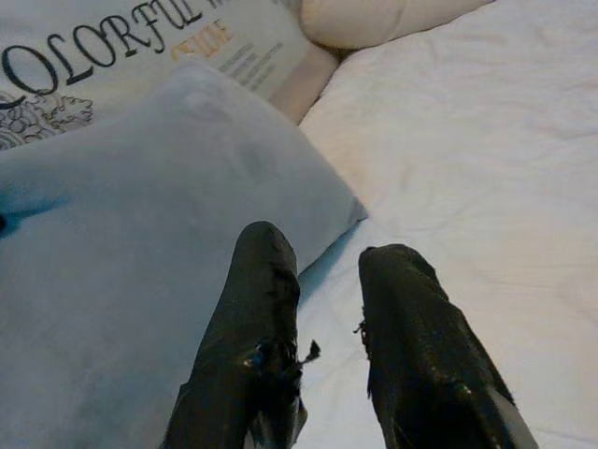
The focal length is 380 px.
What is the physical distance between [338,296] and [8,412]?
24.3 cm

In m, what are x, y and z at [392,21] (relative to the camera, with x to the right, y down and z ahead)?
(0.220, -0.482, 0.902)

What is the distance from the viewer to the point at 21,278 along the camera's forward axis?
0.747ft

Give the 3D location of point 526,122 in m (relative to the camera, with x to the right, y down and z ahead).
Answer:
(0.265, -0.117, 0.442)

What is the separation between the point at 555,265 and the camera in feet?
0.929

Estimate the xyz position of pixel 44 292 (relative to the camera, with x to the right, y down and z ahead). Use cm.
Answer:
(-15.6, 4.3, 22.8)

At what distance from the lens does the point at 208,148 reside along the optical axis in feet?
1.042

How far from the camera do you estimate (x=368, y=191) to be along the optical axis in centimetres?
45.9

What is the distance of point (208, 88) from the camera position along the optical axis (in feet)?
1.158

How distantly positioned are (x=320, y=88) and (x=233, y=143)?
592mm

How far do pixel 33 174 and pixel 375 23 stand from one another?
0.879 meters

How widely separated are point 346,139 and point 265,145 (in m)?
0.265

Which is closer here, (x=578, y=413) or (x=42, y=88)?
(x=578, y=413)

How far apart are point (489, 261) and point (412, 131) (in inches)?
10.68

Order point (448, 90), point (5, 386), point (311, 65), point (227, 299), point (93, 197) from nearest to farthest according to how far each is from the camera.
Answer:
point (227, 299) → point (5, 386) → point (93, 197) → point (448, 90) → point (311, 65)

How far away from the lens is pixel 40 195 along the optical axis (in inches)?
9.63

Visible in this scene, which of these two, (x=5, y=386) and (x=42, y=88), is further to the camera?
(x=42, y=88)

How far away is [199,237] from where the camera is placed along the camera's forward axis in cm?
29.3

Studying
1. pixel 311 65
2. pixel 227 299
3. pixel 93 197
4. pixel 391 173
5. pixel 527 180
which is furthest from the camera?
pixel 311 65

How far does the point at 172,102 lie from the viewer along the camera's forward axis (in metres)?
0.328

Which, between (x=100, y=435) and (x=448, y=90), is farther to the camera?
(x=448, y=90)

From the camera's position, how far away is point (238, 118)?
347 mm

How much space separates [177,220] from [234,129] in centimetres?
10.2
